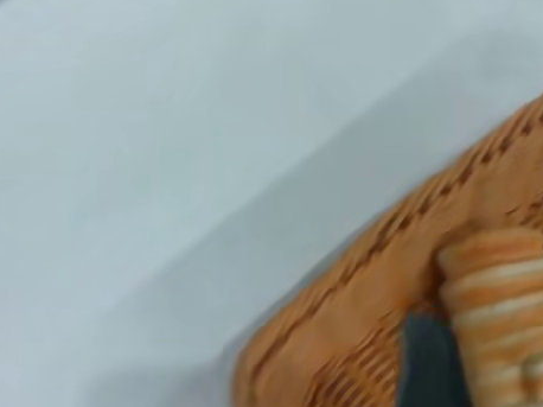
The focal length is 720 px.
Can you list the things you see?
I see an orange-brown woven basket, a striped bread-like item, a dark blurry shape and a pale surface.
Which sits in front relative to the camera, the bread seen at (518, 360) or the surface at (289, 134)?
the bread seen at (518, 360)
Estimate how far from the lens the surface at (113, 398) is. Use cm.
38.0 centimeters
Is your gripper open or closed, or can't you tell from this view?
I can't tell from this view.
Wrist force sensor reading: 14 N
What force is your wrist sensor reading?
14 N
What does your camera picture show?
It shows a blurry close view of the corner of an orange-brown woven basket on a pale surface, with a striped, bread-like item and a dark shape at the lower right.
